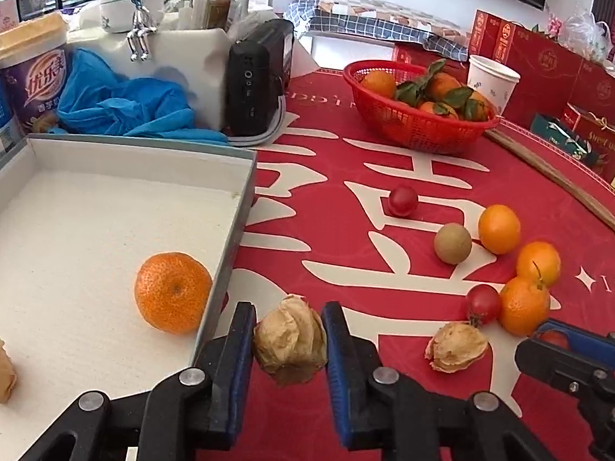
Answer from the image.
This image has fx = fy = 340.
Imagine arms parked at each side of the frame. Which arm, left or right, would need to stretch more to reach the mandarin at (173, 291)? -> Right.
When swapping the papery husk fruit at (290, 339) and the mandarin at (173, 291), which object travels toward the left of the frame: the papery husk fruit at (290, 339) or the mandarin at (173, 291)? -> The papery husk fruit.
